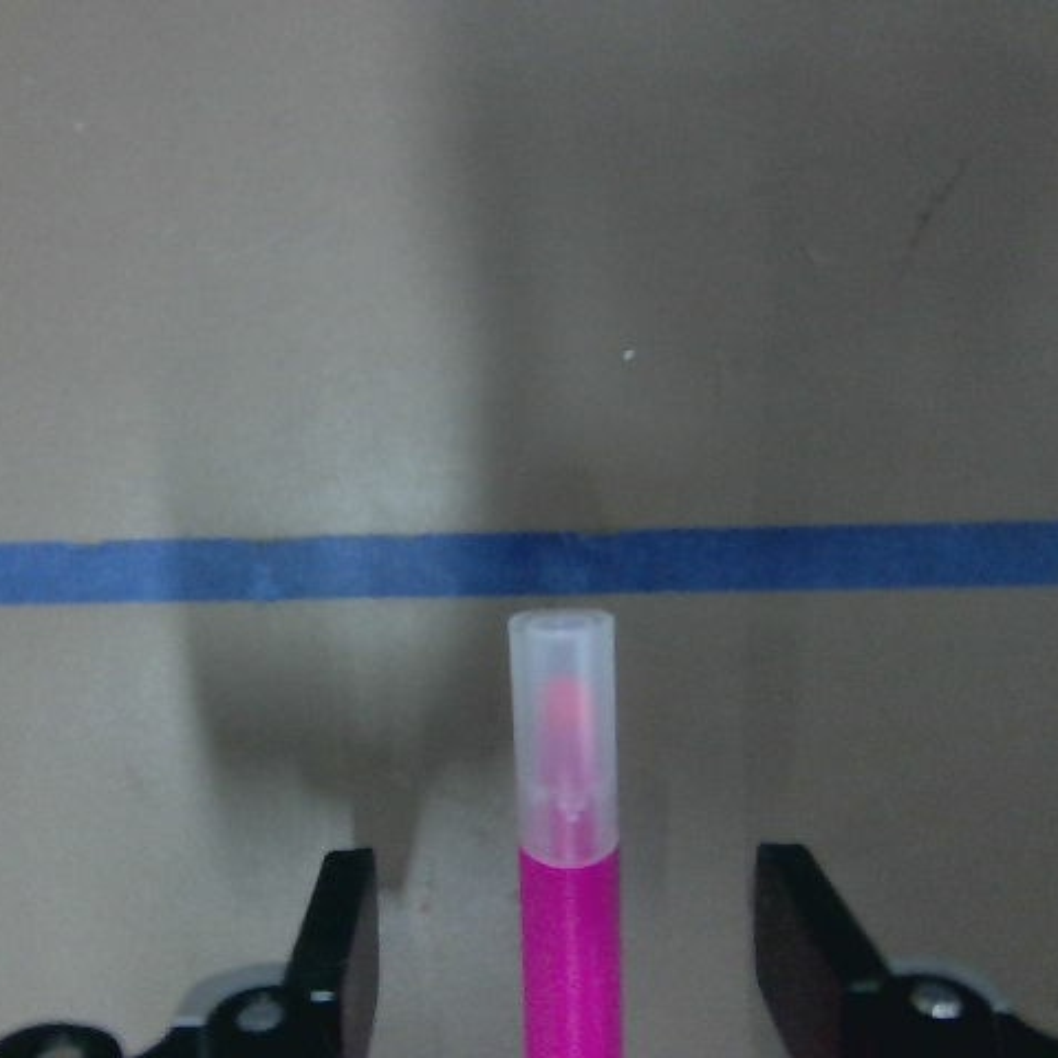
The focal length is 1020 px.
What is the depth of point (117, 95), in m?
0.151
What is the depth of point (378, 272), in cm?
15.4
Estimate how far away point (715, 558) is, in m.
0.158
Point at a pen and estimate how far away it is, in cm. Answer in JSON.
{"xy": [563, 649], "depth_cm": 15.2}
